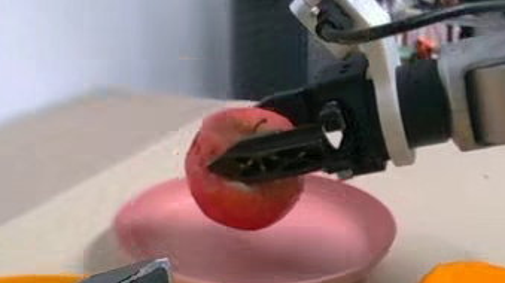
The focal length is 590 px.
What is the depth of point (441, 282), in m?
0.272
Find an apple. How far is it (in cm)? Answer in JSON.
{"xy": [251, 207], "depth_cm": 34.9}
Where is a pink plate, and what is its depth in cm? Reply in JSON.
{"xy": [337, 234], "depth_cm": 42.4}
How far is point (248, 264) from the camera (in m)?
0.377
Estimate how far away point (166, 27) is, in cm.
92.2
